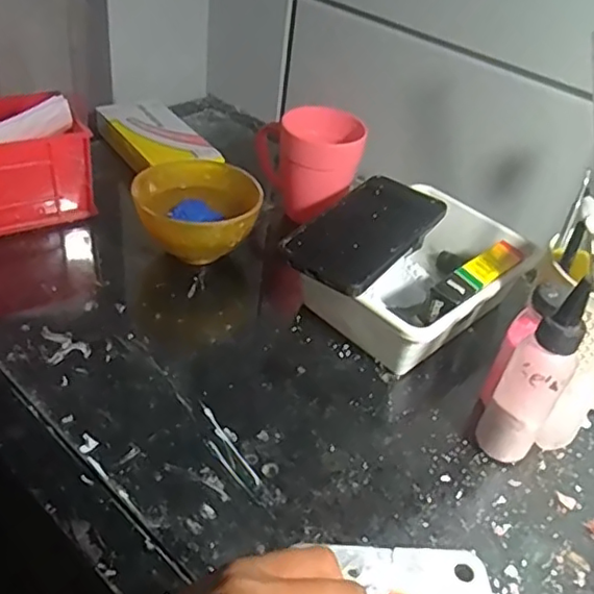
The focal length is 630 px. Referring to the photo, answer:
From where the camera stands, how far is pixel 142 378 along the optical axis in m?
0.46

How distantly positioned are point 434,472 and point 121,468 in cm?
20.6

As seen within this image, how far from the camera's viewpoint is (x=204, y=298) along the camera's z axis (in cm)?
53.9

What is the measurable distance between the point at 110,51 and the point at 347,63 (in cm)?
27.5

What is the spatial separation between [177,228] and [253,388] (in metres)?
0.15

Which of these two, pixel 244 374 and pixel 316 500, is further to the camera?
pixel 244 374

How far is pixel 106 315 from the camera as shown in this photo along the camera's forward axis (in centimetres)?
50.5

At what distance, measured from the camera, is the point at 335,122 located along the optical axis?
0.61 m

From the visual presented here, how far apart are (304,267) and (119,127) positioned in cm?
32.2

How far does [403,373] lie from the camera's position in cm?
48.6

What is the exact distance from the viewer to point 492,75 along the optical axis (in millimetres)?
605

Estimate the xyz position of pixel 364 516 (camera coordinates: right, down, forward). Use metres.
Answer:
(0.042, 0.138, 0.397)

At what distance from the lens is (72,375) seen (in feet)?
1.48

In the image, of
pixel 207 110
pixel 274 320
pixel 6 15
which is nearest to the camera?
pixel 274 320

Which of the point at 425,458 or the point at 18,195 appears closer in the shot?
the point at 425,458

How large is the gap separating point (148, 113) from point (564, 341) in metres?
0.54

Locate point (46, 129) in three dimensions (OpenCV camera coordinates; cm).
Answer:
(-21.4, -14.3, 53.9)

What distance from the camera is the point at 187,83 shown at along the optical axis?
822mm

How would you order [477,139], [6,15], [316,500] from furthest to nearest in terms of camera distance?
[6,15] → [477,139] → [316,500]

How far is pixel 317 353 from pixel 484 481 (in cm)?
15.5

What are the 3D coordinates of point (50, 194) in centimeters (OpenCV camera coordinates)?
(-22.1, -9.2, 56.6)

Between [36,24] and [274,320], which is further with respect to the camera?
[36,24]

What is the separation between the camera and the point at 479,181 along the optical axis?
2.117ft
